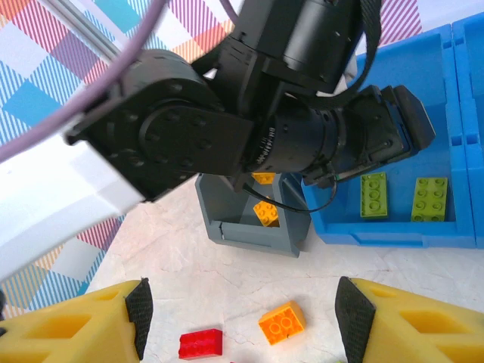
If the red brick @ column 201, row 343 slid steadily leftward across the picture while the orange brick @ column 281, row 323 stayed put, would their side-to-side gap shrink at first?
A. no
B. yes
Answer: A.
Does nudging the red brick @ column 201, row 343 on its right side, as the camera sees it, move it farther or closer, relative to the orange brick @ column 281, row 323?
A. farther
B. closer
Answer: A.
